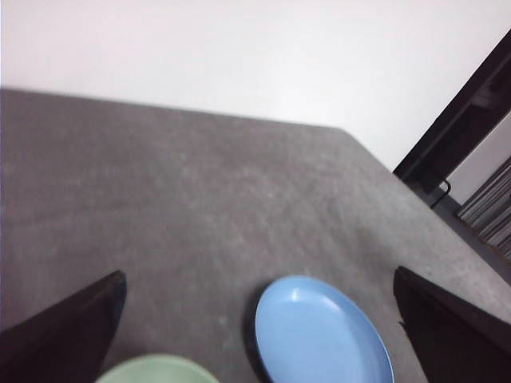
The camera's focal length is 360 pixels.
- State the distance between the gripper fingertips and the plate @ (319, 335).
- 0.407m
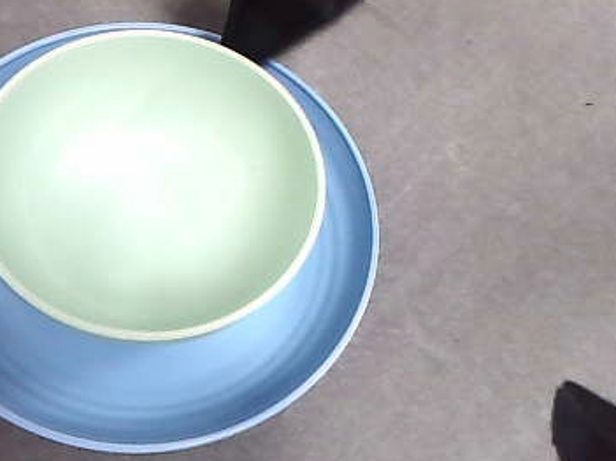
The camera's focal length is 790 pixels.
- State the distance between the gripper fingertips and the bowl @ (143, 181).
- 0.230m
